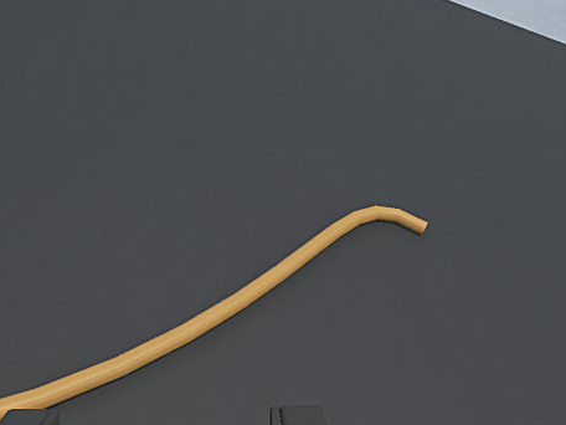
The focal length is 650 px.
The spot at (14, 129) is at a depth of twenty-one centimetres.
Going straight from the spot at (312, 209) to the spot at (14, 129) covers eleven centimetres.
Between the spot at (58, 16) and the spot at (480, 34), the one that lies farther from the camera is the spot at (480, 34).
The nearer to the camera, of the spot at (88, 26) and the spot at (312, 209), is the spot at (312, 209).
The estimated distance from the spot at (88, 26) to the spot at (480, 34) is twenty-four centimetres.
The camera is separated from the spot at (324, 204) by twenty-three centimetres.
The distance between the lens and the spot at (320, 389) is seventeen centimetres.
